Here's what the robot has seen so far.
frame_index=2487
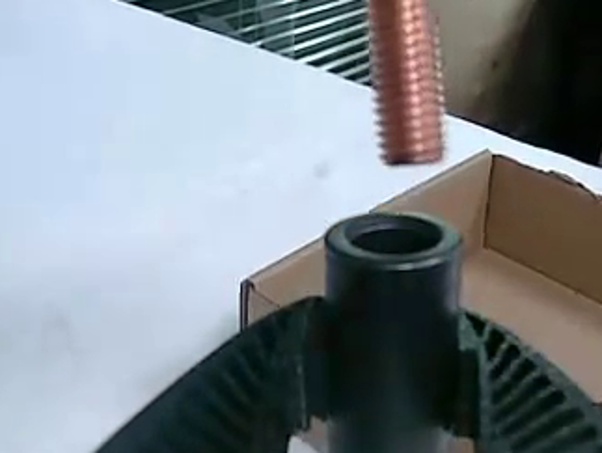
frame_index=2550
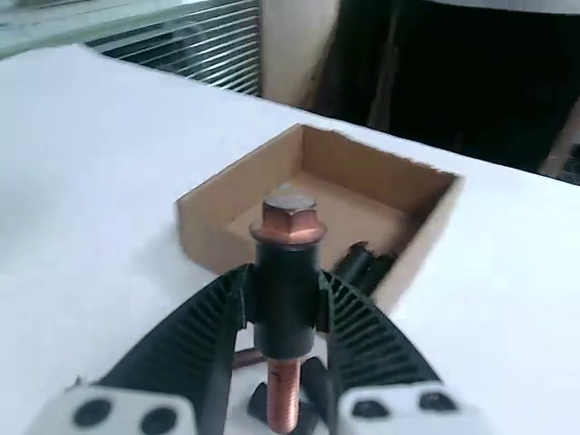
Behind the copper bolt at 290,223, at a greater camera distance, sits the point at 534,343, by 151 millimetres.
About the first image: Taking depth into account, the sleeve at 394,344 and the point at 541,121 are 1498 millimetres apart.
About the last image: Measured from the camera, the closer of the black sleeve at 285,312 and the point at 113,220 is the black sleeve at 285,312.
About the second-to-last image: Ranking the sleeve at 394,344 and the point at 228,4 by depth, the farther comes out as the point at 228,4.
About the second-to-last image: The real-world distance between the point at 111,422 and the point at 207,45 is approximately 371 millimetres.
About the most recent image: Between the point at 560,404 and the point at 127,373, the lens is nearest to the point at 127,373.
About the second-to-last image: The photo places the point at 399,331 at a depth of 121 millimetres.
